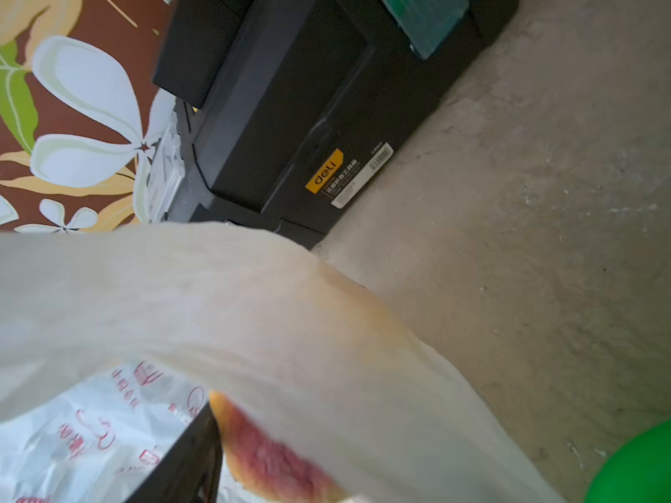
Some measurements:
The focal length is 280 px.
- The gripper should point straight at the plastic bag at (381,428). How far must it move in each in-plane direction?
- right by 24 mm; down by 2 mm
